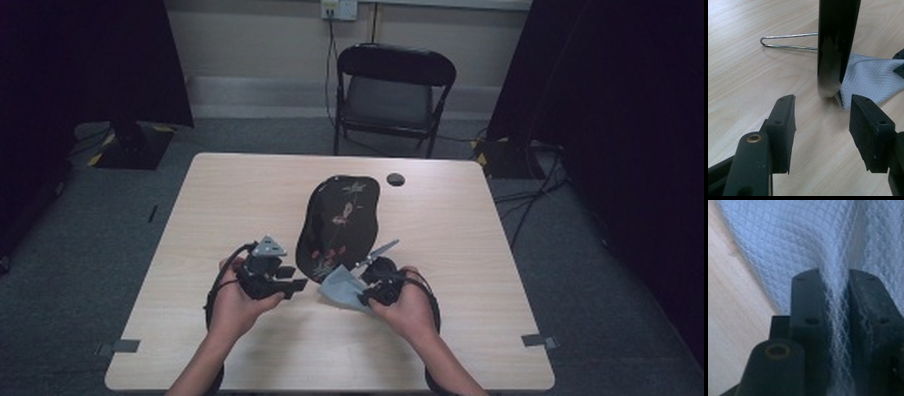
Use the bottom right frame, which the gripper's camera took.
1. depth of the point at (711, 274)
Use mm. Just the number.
136
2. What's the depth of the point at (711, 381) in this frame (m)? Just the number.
0.131
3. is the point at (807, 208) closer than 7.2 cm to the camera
No.
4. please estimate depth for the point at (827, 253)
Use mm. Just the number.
93
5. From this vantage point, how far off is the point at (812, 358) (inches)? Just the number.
3.0
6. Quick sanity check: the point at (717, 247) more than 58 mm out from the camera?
Yes.
